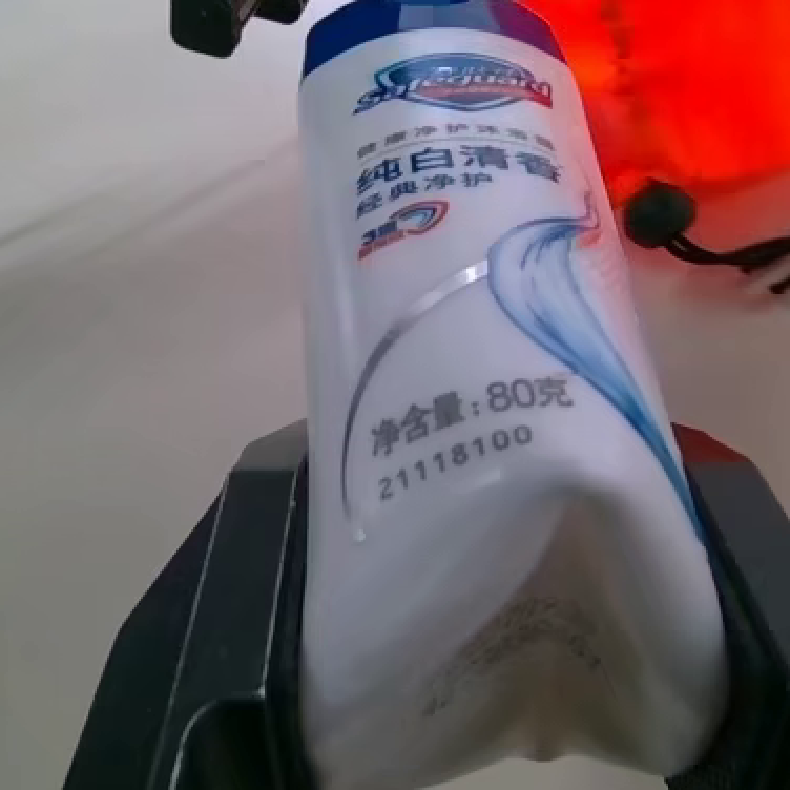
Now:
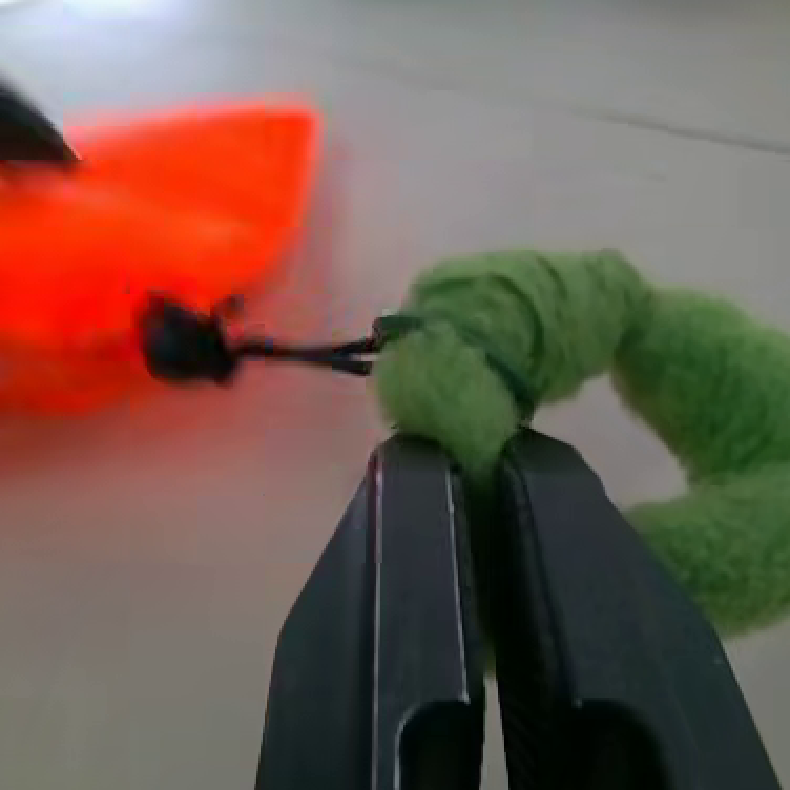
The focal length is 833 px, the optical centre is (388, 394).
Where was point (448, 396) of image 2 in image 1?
moved
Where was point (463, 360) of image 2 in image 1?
moved
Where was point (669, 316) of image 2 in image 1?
moved
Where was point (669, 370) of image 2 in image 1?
moved
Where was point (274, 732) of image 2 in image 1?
on the gripper
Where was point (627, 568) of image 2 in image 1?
on the gripper
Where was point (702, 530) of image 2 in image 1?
on the gripper
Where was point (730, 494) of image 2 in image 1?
on the gripper
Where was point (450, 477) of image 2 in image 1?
on the gripper
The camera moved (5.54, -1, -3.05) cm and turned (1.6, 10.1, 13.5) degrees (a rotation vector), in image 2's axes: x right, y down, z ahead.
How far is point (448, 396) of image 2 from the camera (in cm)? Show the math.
Match in image 1: it moved, so can't triangulate
Estimated depth ≈ 8.5 cm
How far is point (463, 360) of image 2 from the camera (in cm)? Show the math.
Match in image 1: it moved, so can't triangulate
Estimated depth ≈ 8.7 cm
